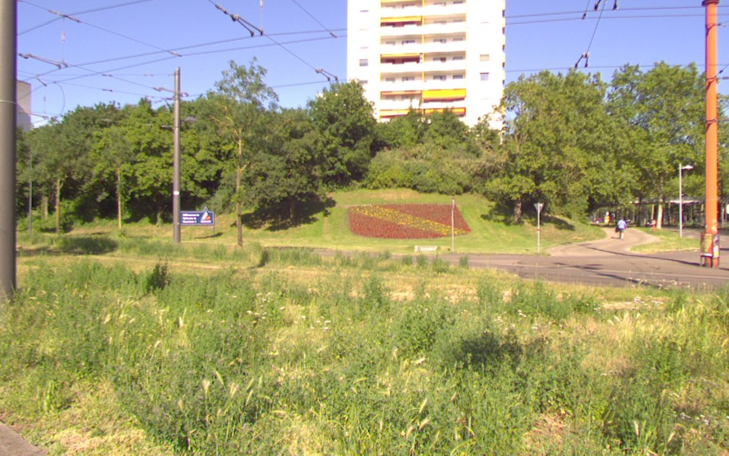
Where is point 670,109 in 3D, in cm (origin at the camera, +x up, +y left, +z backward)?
(1284, -3438, -6749)

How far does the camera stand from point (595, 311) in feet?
31.1

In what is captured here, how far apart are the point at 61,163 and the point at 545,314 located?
3564 cm

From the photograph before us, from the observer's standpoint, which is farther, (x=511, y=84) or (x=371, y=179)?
(x=371, y=179)

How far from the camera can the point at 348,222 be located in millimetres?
47671

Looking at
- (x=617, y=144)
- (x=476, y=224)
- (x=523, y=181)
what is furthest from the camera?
(x=617, y=144)

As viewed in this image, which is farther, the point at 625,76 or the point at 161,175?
the point at 625,76

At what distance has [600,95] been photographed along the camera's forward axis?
71.6 metres

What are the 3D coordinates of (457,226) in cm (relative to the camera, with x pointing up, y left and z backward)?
(12, -704, -4612)

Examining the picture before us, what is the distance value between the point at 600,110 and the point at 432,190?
1222 inches

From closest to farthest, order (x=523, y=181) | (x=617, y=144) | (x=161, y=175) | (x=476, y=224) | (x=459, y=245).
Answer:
(x=459, y=245) → (x=523, y=181) → (x=476, y=224) → (x=161, y=175) → (x=617, y=144)

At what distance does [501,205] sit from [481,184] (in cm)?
301

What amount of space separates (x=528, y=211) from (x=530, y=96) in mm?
10915

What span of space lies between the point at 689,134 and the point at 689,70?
29.9ft

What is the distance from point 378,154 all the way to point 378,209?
8.53m

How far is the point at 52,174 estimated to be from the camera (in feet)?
128

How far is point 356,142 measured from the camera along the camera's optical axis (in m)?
53.6

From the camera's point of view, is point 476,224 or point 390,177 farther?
point 390,177

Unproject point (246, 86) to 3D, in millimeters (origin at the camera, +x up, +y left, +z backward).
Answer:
(5752, 4930, -25704)

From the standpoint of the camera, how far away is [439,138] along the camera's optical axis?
59.5m

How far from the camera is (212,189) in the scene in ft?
207

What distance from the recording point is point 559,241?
45810 millimetres

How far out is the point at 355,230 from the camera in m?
45.1
